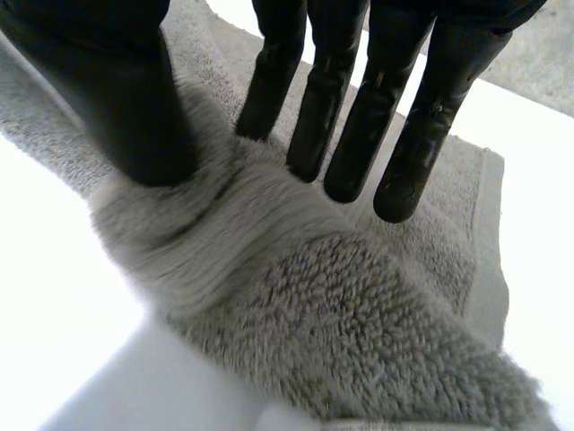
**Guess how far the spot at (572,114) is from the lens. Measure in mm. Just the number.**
544

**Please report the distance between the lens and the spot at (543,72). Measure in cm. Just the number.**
53.3

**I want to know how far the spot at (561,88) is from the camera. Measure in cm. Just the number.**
53.4

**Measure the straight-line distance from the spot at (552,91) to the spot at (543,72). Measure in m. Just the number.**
0.033

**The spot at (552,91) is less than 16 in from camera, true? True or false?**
false

